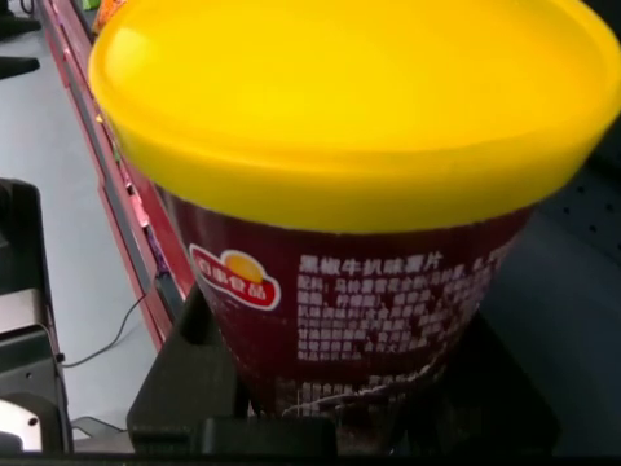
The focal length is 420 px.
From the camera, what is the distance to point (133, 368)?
127.2cm

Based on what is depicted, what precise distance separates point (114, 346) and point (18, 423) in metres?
1.025

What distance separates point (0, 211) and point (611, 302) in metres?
0.645

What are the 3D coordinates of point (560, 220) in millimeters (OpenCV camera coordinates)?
(219, -11, 385)

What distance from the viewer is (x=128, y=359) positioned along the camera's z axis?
1.290 m

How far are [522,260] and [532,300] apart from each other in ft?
0.125

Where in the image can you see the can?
(361, 298)

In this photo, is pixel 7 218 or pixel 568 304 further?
pixel 7 218

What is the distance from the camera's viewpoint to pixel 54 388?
412mm

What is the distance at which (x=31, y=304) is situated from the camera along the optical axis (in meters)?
0.446

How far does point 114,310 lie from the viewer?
1377mm

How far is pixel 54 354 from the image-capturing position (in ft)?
1.428

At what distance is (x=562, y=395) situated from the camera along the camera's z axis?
0.288m

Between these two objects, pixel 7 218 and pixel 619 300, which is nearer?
pixel 619 300

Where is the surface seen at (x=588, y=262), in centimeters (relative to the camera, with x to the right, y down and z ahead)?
(22.6, 2.4, 35.9)

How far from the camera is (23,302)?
0.445 m

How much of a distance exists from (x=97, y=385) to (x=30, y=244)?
35.94 inches
